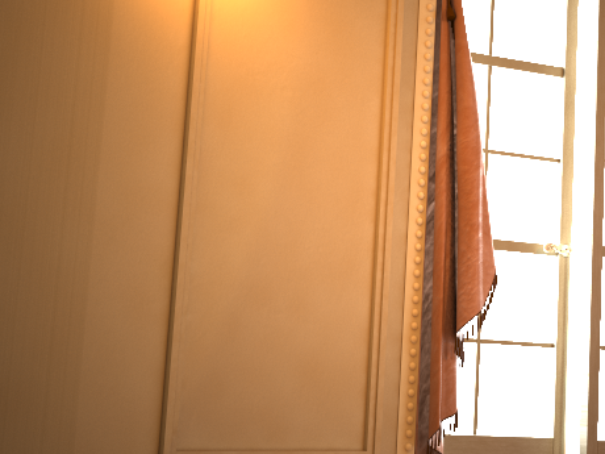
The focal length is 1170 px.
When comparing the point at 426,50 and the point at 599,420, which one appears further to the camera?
the point at 599,420

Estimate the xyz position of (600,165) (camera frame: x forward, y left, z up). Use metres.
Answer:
(3.83, -1.00, 0.21)

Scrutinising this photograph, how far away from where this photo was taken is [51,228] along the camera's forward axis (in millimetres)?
2723

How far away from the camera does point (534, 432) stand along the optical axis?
149 inches

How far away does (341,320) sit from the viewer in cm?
329

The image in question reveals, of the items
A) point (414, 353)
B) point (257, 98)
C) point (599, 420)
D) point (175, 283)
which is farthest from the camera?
point (599, 420)

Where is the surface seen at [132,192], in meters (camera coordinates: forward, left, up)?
(2.89, 0.41, 0.08)

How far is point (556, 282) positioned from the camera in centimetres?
387

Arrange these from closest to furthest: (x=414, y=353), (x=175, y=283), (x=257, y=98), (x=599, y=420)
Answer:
(x=175, y=283), (x=257, y=98), (x=414, y=353), (x=599, y=420)

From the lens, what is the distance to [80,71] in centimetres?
280

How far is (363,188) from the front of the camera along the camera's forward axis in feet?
11.0

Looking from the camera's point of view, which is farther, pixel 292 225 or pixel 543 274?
pixel 543 274

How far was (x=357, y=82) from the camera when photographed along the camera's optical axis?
133 inches

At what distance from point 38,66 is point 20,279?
0.48 meters

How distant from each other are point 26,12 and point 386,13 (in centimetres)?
117

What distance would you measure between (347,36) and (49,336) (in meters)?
1.26

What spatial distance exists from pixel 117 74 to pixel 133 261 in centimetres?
45

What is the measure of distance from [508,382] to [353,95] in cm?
112

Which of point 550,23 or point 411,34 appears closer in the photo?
point 411,34

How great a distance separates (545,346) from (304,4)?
1.41 metres

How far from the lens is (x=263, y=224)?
10.4 feet

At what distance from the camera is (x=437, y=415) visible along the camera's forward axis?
3318 millimetres

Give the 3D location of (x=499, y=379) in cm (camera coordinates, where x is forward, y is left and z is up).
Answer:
(378, -64, -50)
